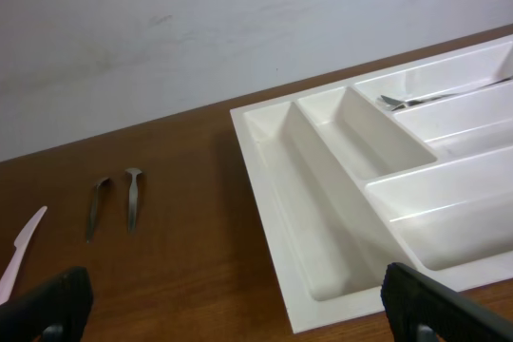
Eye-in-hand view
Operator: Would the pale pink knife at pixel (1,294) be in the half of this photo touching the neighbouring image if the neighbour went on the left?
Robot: Yes.
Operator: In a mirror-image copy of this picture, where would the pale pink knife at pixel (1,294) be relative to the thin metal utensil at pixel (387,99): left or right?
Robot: Right.
